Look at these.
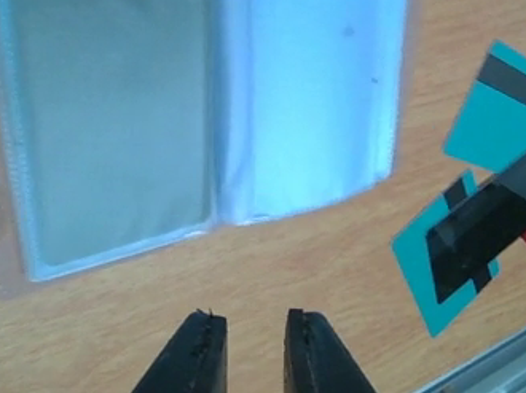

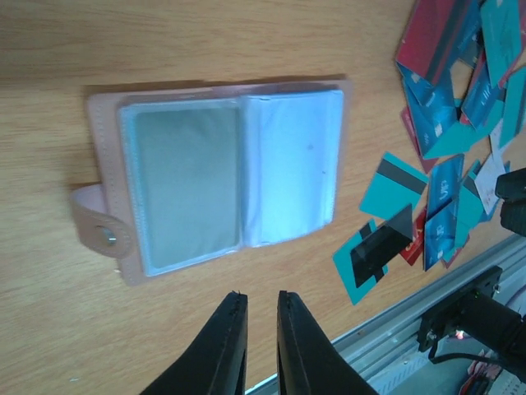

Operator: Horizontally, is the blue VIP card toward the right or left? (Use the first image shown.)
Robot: right
